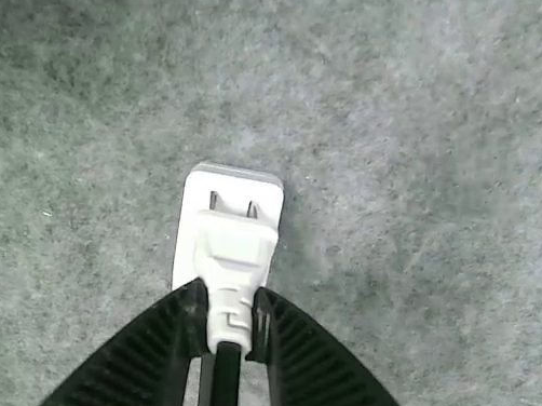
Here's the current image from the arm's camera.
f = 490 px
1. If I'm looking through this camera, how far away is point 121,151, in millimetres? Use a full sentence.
The distance from the camera to point 121,151 is 163 mm.
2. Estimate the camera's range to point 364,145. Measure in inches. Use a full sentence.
The camera sees point 364,145 at a depth of 6.7 in.
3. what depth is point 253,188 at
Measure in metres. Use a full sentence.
The range from the camera to point 253,188 is 0.152 m.
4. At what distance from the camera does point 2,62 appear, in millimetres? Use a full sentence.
Point 2,62 sits 148 mm from the camera.
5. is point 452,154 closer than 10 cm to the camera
no
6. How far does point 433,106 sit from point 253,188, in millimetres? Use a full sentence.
Taking depth into account, point 253,188 and point 433,106 are 67 mm apart.
